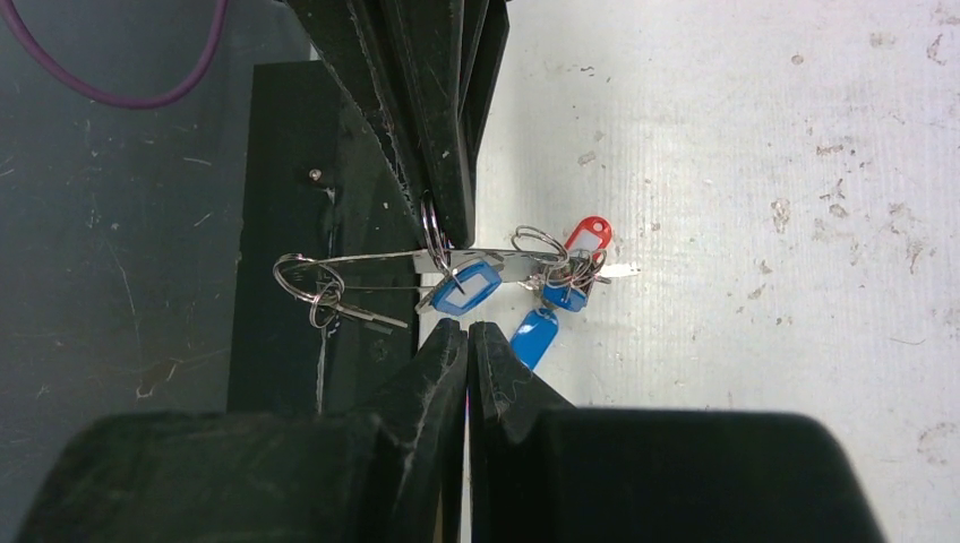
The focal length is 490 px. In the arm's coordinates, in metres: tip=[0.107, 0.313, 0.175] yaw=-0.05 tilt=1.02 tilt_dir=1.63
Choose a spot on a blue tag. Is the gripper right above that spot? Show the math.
Blue tag: at (531, 339)
Where the gripper would land: (516, 334)
Gap right in the image ≈ 0.010 m
Gap up in the image ≈ -0.003 m
Image right, in the arm's axes = (cos(yaw), sin(yaw)) = (cos(-0.05), sin(-0.05)) = (0.999, -0.050)
Image up, in the arm's axes = (-sin(yaw), cos(yaw)) = (0.050, 0.999)
Move = gap right * image right + gap up * image up = 0.010 * (0.999, -0.050) + (-0.003) * (0.050, 0.999) = (0.010, -0.003) m
Goal = tip + move = (0.107, 0.313) + (0.010, -0.003) = (0.117, 0.310) m
Distance to move = sqrt(0.010^2 + (-0.003)^2) = 0.010 m
Lined up (within 0.02 m)? 0.010 < 0.02, so yes
